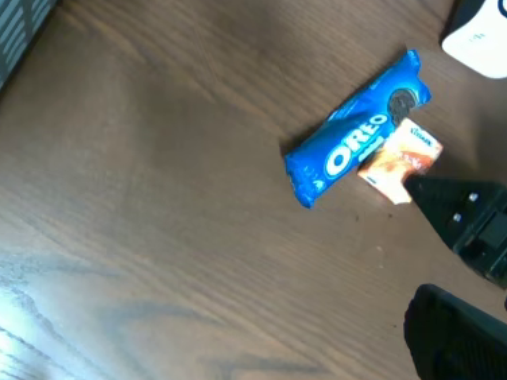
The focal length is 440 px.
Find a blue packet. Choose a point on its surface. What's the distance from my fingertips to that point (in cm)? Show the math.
Where the fingertips would meet: at (191, 308), depth ≈ 9.5 cm
Blue packet: at (359, 125), depth ≈ 41.1 cm
Ahead = object depth - fingertip depth = 41.1 - 9.5 = 31.6 cm
Right of the fingertips ≈ 15.5 cm
Down from the fingertips ≈ -6.0 cm
Total distance = sqrt(ahead^2 + right^2 + down^2) = sqrt(31.6^2 + 15.5^2 + (-6.0)^2) = 35.7 cm
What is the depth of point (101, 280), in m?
0.38
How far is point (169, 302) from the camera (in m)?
0.39
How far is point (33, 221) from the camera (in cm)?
36.8
